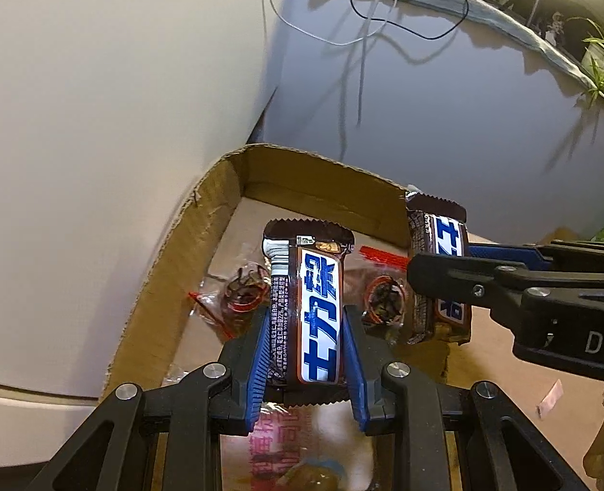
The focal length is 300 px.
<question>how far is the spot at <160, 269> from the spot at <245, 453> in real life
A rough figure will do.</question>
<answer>Approximately 0.11 m</answer>
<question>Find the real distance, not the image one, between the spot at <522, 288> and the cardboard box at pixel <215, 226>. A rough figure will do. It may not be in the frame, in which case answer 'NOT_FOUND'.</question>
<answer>Approximately 0.19 m</answer>
